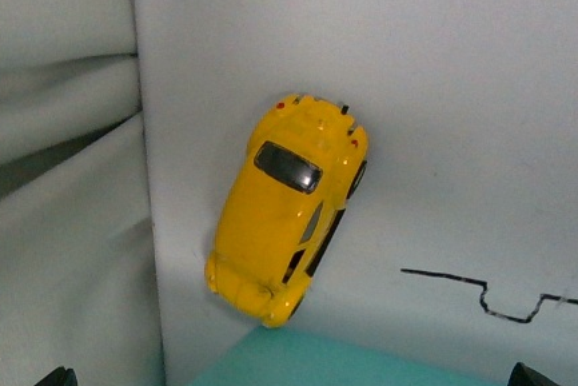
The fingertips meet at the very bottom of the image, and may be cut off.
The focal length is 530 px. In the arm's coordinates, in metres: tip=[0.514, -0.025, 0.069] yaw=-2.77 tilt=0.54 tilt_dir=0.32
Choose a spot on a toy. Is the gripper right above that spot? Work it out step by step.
Toy: pixel (289, 207)
Where the gripper would land: (441, 170)
Gap right in the picture ~ -0.046 m
Gap up in the picture ~ -0.012 m
Picture right, in the arm's axes = (cos(yaw), sin(yaw)) = (cos(-2.77), sin(-2.77)) = (-0.932, -0.363)
Picture up, in the arm's axes = (-sin(yaw), cos(yaw)) = (0.363, -0.932)
Move = gap right * picture right + gap up * picture up = -0.046 * (-0.932, -0.363) + (-0.012) * (0.363, -0.932) = (0.039, 0.028) m
Target = tip + move = (0.514, -0.025) + (0.039, 0.028) = (0.553, 0.003) m
Distance to move = sqrt(0.039**2 + 0.028**2) = 0.048 m
Lined up (within 0.02 m)? 0.048 >= 0.02, so no
